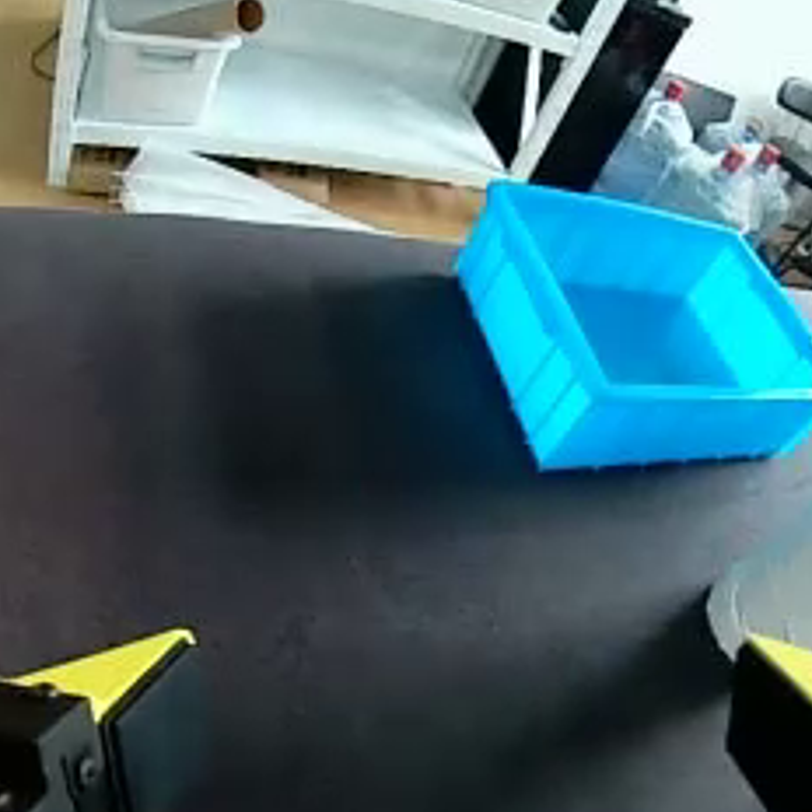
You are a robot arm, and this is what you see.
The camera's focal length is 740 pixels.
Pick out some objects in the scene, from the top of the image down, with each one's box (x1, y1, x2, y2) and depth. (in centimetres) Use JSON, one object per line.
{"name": "white storage bin", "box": [80, 10, 242, 126], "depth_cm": 132.2}
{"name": "white metal shelf", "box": [77, 42, 504, 186], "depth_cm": 162.4}
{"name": "clear plastic bottle", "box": [595, 80, 693, 203], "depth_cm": 196.8}

